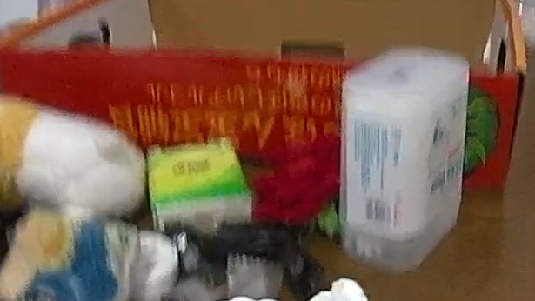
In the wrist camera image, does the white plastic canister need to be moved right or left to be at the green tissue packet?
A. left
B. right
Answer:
A.
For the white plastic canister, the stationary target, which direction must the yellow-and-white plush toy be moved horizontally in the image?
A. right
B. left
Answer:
A.
